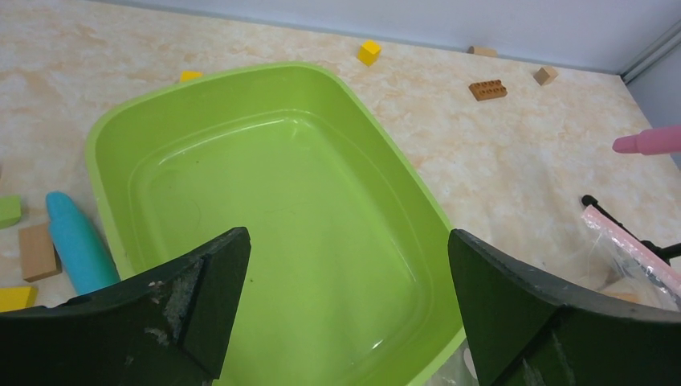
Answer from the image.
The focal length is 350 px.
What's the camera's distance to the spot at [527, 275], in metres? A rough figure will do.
Estimated at 0.09 metres.
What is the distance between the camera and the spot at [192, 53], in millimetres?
It's roughly 484 millimetres from the lens.
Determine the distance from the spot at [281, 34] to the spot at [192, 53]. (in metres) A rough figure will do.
I get 0.14 metres.
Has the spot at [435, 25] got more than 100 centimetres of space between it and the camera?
no
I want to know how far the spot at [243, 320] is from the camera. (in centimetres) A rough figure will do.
Depth: 34 centimetres.
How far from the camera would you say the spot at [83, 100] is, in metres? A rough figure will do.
Depth: 0.41 metres.
